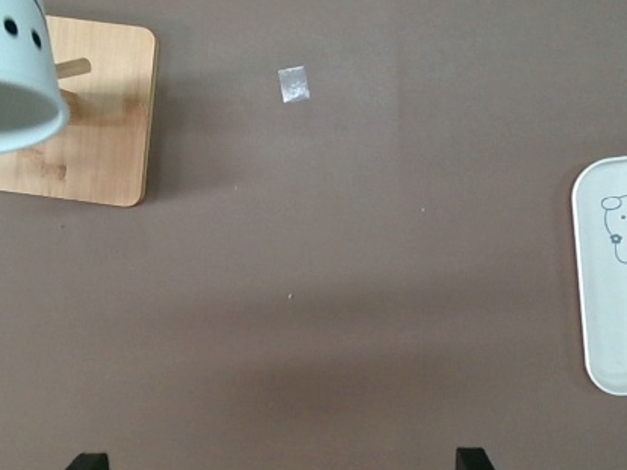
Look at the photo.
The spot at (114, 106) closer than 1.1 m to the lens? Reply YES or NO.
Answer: YES
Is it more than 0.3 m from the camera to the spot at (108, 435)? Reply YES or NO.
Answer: YES
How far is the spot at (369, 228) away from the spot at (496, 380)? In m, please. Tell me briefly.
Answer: 0.186 m
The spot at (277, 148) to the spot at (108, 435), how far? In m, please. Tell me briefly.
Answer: I get 0.318 m.
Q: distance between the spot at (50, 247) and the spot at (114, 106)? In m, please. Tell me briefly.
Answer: Approximately 0.144 m.
